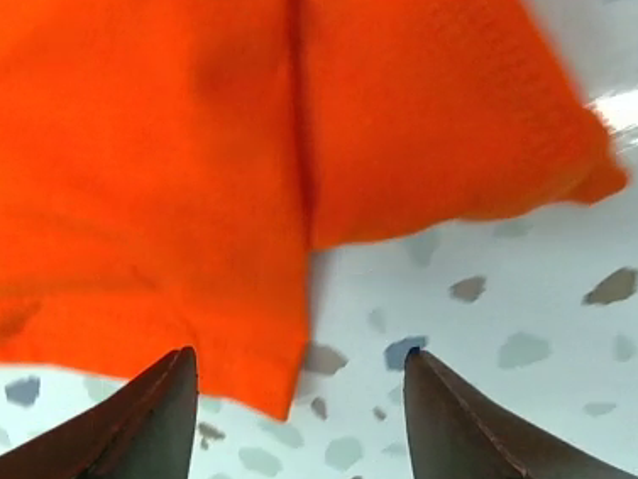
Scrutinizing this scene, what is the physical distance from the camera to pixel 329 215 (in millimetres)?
182

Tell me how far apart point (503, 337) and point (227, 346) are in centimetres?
8.6

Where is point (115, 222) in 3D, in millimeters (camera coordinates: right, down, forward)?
(-57, -5, 186)

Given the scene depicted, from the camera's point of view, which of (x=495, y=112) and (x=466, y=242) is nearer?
(x=495, y=112)

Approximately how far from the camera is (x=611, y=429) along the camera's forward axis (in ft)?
0.649

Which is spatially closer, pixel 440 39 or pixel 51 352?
pixel 440 39

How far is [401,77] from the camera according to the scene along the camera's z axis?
0.159 m

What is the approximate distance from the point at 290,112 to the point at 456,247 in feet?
0.194

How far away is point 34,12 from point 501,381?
163mm

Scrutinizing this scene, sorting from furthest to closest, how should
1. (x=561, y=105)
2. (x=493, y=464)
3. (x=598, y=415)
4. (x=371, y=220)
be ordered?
(x=598, y=415) → (x=371, y=220) → (x=561, y=105) → (x=493, y=464)

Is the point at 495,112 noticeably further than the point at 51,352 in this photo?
No

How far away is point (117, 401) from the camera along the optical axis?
0.349 feet

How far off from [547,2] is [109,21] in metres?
0.103

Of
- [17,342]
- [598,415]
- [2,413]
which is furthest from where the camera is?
[2,413]

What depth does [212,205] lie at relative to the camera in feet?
0.595

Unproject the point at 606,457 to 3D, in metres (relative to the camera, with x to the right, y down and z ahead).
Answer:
(0.089, 0.067, 0.202)

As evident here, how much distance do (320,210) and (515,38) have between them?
65 mm

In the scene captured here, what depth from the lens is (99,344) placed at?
226 millimetres

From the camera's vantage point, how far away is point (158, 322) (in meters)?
0.216

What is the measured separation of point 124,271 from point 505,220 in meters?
0.112

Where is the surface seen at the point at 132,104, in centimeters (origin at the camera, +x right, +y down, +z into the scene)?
(-4.8, -3.4, 17.1)

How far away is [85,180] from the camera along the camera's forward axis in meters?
0.183

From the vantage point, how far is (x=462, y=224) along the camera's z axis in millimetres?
184
